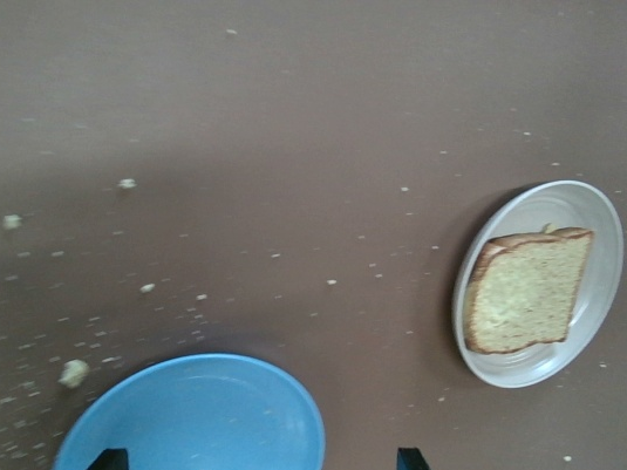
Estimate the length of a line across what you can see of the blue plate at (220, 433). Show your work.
Actual size: about 19.6 cm
Edges: (58, 458), (322, 458)
Size in the image = 322 - 58 = 264 px
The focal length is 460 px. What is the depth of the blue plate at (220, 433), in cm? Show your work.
Distance from the camera = focal length * actual size / size in the image = 460 * 19.6 / 264 = 34.2 cm
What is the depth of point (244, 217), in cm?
31.5
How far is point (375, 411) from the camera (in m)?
0.41
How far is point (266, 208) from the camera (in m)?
0.32
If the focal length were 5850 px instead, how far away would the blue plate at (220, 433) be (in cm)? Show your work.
Distance from the camera = focal length * actual size / size in the image = 5850 * 19.6 / 264 = 434.3 cm
